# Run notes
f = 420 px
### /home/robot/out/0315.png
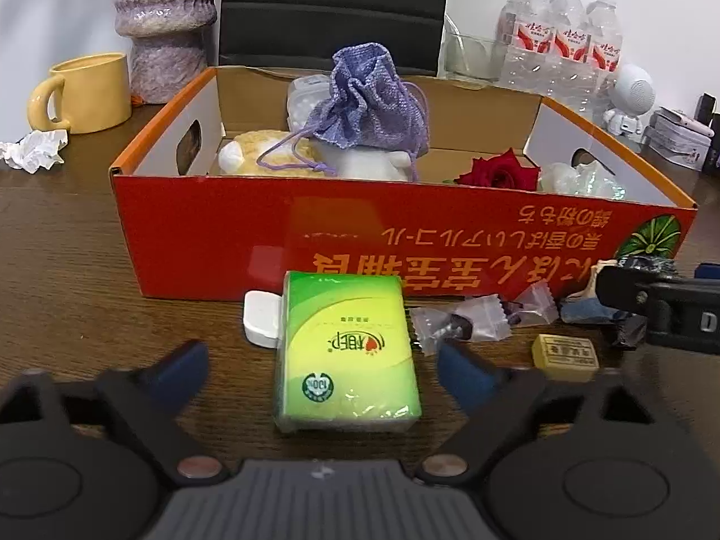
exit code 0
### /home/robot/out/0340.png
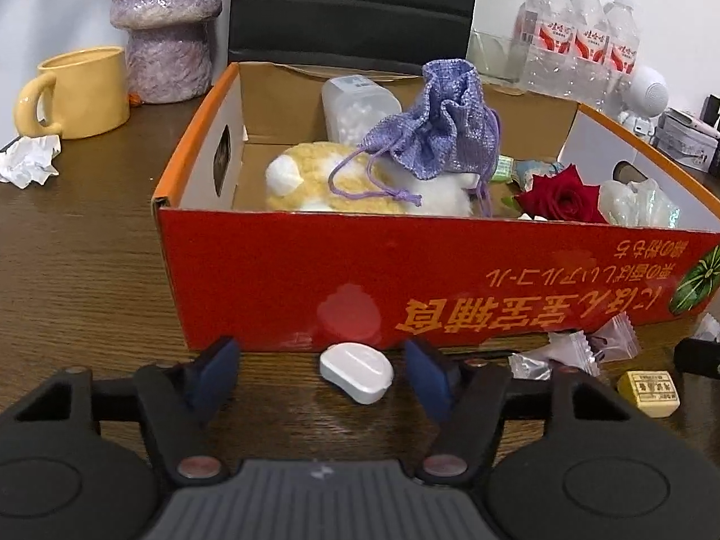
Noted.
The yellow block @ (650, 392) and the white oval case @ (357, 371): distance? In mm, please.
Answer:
140 mm.
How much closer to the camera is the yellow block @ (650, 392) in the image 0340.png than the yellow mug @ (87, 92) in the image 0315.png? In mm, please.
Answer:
237 mm.
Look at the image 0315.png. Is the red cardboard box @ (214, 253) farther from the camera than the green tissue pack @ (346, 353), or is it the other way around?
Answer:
The red cardboard box.
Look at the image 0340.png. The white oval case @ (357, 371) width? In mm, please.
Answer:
28 mm.
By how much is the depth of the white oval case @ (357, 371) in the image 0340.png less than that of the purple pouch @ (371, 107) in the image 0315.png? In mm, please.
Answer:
61 mm.
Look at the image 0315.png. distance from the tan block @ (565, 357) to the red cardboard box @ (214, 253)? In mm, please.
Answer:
170 mm.
